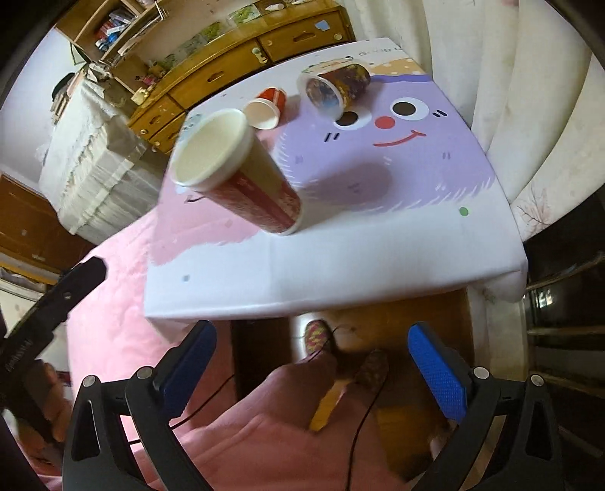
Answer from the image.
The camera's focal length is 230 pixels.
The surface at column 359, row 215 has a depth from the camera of 0.263 meters.
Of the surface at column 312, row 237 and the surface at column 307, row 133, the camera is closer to the surface at column 312, row 237.
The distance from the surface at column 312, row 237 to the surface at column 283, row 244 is 0.039 meters.
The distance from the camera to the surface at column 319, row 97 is 0.297 meters.
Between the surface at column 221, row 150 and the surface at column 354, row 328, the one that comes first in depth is the surface at column 221, row 150.
